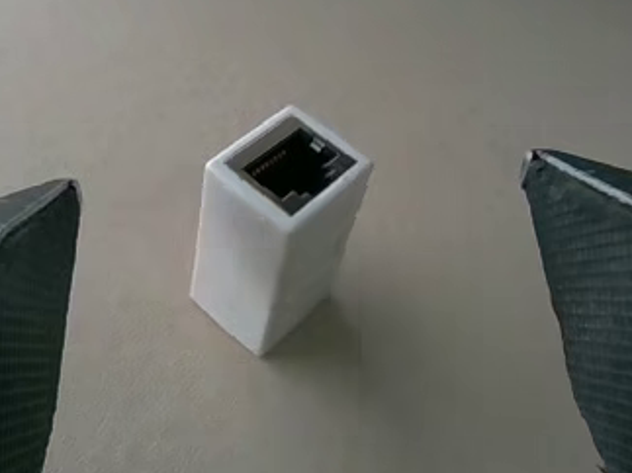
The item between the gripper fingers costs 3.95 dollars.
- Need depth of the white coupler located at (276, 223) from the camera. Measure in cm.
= 10.7
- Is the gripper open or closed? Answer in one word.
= Open
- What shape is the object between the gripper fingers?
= It is a rectangular block with a roughly square end.
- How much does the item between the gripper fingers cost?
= It costs 3.95 dollars.
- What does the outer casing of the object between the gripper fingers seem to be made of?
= White plastic
